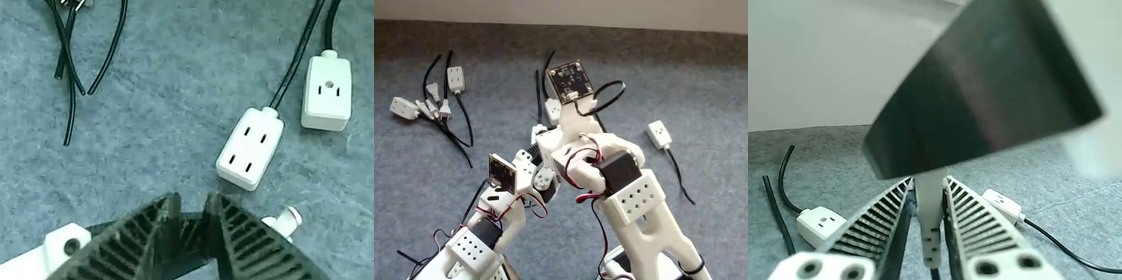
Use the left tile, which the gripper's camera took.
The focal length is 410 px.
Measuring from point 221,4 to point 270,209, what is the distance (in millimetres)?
158

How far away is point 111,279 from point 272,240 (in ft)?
0.131

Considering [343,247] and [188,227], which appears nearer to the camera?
[188,227]

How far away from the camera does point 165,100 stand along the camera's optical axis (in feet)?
0.987

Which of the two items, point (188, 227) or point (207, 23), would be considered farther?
point (207, 23)

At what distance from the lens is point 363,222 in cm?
25.8

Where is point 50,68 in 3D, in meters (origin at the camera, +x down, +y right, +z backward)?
(-0.055, -0.105, -0.323)

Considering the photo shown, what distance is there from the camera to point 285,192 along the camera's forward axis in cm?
27.1

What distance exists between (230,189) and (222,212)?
0.164m

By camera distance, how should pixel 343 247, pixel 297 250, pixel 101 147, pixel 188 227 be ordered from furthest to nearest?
1. pixel 101 147
2. pixel 343 247
3. pixel 188 227
4. pixel 297 250

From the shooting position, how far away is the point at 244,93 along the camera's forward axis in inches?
11.51

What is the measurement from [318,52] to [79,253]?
0.244 m

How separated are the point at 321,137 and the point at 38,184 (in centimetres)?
20.0

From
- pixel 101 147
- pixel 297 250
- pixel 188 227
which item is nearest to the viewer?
pixel 297 250

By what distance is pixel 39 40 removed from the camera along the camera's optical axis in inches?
13.05

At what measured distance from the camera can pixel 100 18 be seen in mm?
327

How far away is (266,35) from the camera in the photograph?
0.987 feet

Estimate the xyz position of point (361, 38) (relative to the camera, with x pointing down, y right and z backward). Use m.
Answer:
(-0.072, 0.125, -0.289)

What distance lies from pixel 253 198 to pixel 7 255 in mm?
171

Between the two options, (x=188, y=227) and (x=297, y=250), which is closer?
(x=297, y=250)

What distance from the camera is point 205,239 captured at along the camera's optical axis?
0.125 metres

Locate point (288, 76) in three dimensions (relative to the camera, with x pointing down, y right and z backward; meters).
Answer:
(-0.045, 0.072, -0.289)

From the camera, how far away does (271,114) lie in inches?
10.44
